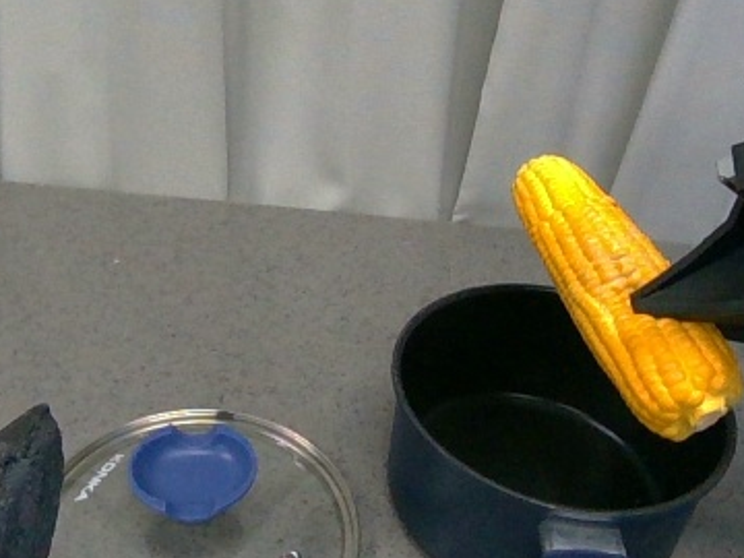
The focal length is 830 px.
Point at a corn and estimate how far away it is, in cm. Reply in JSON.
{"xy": [670, 366], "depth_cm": 32.2}
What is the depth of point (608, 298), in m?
0.347
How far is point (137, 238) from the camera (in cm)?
67.0
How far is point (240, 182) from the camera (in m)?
0.733
